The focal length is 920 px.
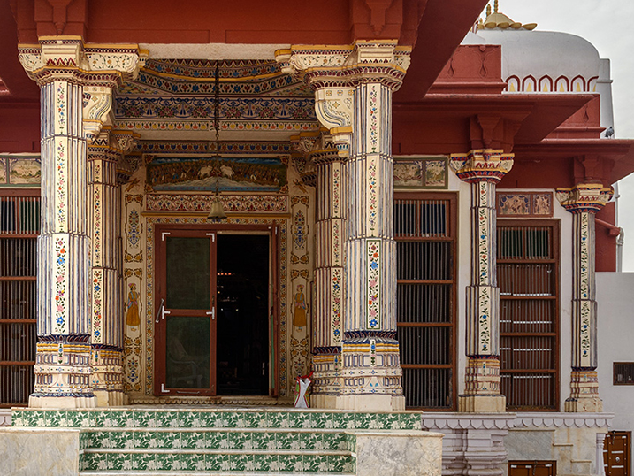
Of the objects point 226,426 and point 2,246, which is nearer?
point 226,426

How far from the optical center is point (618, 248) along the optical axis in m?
21.5

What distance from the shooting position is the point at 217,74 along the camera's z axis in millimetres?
9332

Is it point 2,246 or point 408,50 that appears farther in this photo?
point 2,246

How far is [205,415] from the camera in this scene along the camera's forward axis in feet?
24.5

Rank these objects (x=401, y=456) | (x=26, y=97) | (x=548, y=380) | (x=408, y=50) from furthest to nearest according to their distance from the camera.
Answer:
(x=548, y=380) → (x=26, y=97) → (x=408, y=50) → (x=401, y=456)

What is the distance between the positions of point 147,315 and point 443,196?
3963mm

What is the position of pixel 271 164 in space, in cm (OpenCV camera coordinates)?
(-59, -92, 1149)

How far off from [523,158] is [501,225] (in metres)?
0.92

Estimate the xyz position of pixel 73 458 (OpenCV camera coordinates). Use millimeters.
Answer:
(-1824, 1657, 6684)

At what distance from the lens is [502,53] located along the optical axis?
14.8 metres

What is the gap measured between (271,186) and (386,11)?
389 centimetres

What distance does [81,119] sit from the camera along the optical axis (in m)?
7.69

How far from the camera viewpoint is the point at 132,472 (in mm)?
6830

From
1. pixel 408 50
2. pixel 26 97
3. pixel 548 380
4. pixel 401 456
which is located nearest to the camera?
pixel 401 456

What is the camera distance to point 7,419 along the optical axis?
391 inches

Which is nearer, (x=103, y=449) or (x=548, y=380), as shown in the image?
(x=103, y=449)

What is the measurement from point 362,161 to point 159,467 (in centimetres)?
302

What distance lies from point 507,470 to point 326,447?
4.78 meters

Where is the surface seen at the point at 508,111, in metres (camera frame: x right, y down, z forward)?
(2.27, -1.51, 11.34)

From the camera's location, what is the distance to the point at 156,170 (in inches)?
444

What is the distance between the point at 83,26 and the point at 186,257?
13.8 ft

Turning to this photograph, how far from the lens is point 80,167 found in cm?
762
